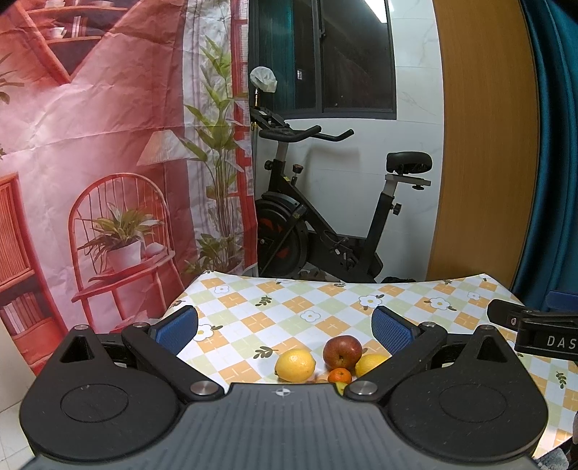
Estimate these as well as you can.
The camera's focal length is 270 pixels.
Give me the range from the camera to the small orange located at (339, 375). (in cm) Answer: 35.8
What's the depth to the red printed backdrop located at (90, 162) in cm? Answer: 60.1
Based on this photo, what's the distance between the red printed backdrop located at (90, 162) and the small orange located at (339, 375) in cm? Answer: 80.5
